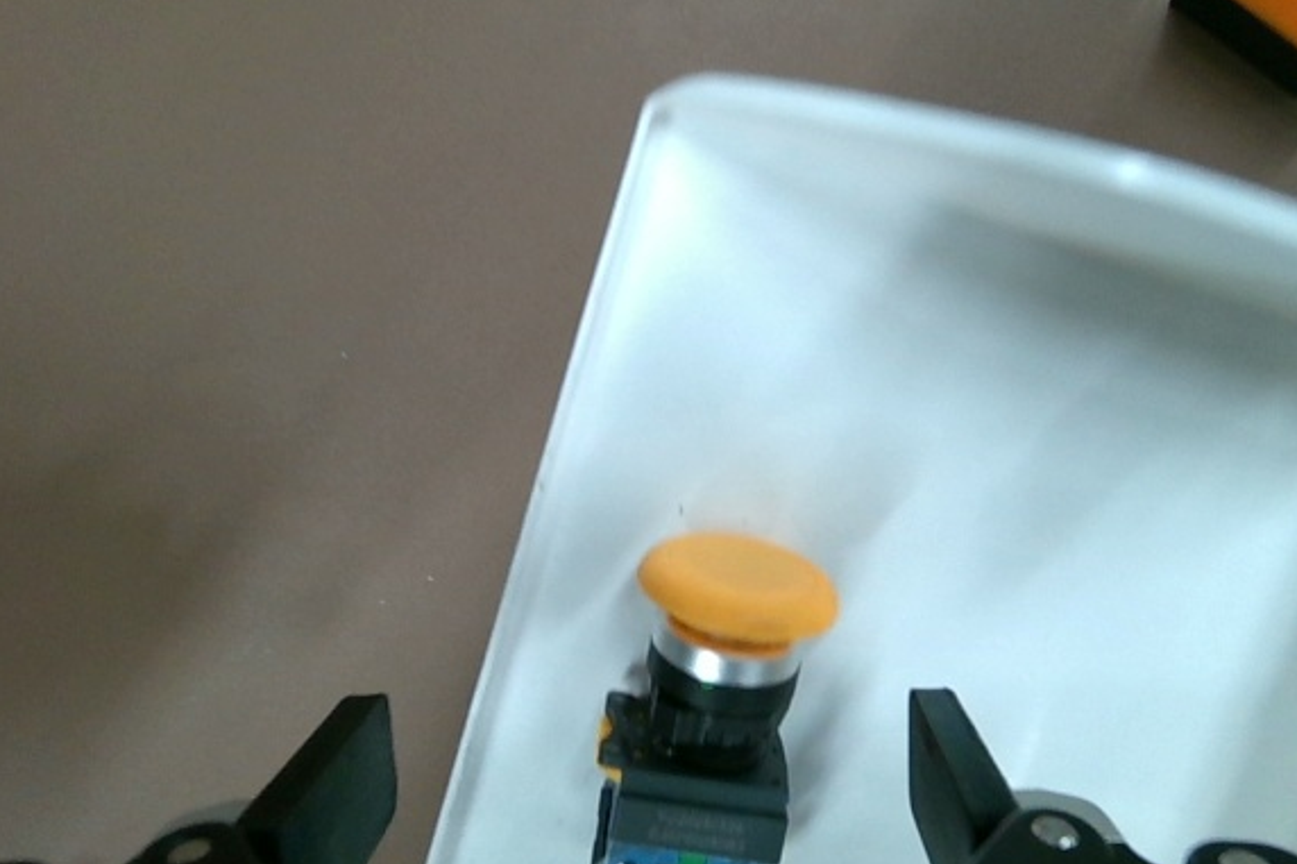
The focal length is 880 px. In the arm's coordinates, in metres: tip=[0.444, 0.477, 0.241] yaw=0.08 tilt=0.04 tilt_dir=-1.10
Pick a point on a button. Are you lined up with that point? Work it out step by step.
Button: pixel (735, 658)
Spot straight below the gripper: (650, 706)
Error right in the picture ≈ 0.016 m
Error up in the picture ≈ 0.011 m
Picture right, in the arm's axes = (cos(yaw), sin(yaw)) = (cos(0.08), sin(0.08)) = (0.997, 0.080)
Picture up, in the arm's axes = (-sin(yaw), cos(yaw)) = (-0.080, 0.997)
Move = error right · picture right + error up · picture up = 0.016 · (0.997, 0.080) + 0.011 · (-0.080, 0.997) = (0.015, 0.012) m
Target = tip + move = (0.444, 0.477) + (0.015, 0.012) = (0.459, 0.489) m
Distance to move = √(0.015² + 0.012²) = 0.019 m
Lined up (within 0.02 m)? 0.019 < 0.02, so yes
